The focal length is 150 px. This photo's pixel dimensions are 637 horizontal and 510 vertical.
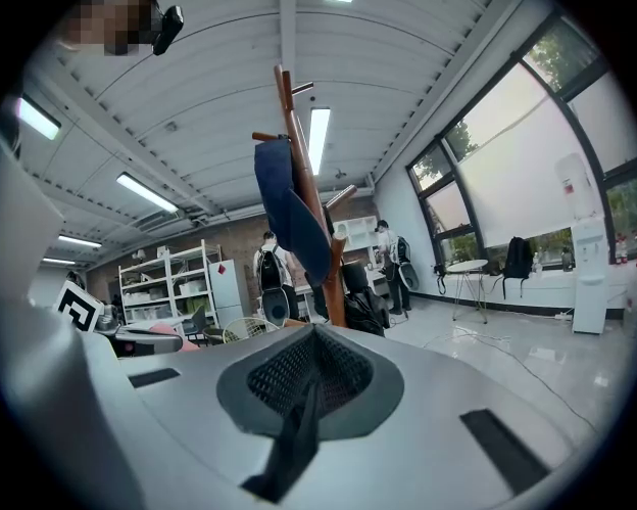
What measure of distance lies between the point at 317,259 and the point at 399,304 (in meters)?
2.621

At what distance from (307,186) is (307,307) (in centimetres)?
273.3

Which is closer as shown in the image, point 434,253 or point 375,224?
point 434,253

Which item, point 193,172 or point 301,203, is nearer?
point 301,203

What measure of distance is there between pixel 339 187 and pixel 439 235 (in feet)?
8.016

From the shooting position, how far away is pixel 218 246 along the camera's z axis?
3.060 m

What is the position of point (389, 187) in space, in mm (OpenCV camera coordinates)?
(1551, -1466, 3029)

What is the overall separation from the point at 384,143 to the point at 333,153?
957 millimetres

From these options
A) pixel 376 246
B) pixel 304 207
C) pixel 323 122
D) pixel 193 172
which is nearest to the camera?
pixel 304 207

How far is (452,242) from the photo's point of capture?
204.8cm

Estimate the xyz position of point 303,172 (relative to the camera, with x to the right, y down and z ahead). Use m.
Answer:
(-0.027, -0.150, 0.258)

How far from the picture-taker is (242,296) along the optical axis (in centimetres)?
264.7

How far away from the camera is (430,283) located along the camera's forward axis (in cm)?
246.7

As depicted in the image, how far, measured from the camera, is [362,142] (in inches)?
86.20

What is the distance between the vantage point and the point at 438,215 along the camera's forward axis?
223.9cm

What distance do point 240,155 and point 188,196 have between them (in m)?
1.223

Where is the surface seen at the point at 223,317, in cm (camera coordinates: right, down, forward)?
(-172.8, 113.9, 243.7)

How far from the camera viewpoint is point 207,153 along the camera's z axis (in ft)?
5.362

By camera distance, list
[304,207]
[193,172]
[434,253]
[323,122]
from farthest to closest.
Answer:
[434,253], [193,172], [323,122], [304,207]

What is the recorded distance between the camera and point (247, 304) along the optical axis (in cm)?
282.3

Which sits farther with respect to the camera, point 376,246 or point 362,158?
point 376,246

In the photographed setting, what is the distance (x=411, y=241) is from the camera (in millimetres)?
2796

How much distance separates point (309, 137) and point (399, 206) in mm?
2291
